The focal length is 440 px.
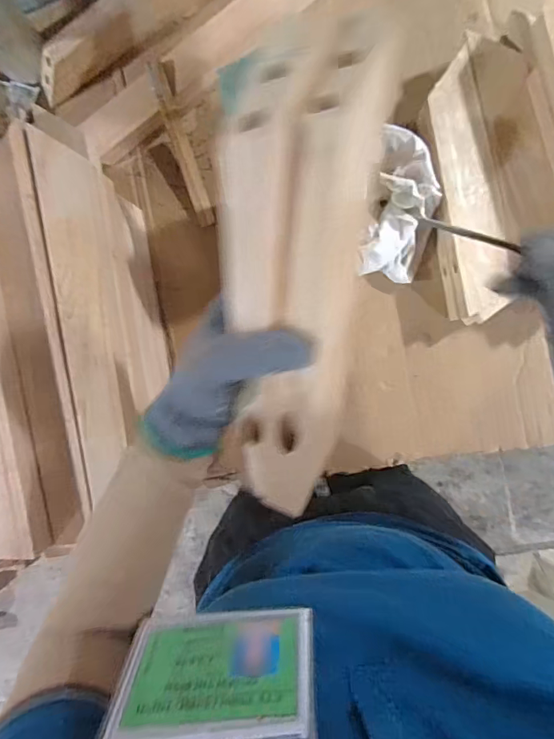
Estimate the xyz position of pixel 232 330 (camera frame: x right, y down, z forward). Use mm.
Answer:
(-27, -24, 270)

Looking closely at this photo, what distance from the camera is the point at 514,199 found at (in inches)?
19.74

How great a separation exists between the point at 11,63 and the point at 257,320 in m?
0.615

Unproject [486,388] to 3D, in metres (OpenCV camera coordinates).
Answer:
(0.264, 0.023, 0.561)

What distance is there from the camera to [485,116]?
0.507m

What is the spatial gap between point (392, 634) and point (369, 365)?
0.378 m

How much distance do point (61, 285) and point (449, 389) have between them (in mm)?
472

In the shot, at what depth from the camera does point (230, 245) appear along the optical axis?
0.806 feet

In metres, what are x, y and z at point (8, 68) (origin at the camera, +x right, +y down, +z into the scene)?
(-0.371, -0.416, 0.595)

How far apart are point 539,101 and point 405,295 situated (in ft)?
0.815

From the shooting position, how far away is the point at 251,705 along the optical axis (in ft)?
0.665

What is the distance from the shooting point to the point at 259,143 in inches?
8.46

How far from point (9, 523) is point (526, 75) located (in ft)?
2.418

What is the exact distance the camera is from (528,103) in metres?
0.498

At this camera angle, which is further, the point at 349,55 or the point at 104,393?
the point at 104,393

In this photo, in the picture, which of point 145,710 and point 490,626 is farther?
point 490,626

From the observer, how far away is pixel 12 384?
44.5cm

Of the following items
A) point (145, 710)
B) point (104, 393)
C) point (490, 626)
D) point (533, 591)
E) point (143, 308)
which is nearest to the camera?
point (145, 710)

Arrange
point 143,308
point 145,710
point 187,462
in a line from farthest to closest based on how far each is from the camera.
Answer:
point 143,308 → point 187,462 → point 145,710

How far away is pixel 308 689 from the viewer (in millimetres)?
206

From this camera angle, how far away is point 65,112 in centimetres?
62.1

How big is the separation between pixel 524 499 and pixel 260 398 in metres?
1.228

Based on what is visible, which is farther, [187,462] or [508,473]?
[508,473]
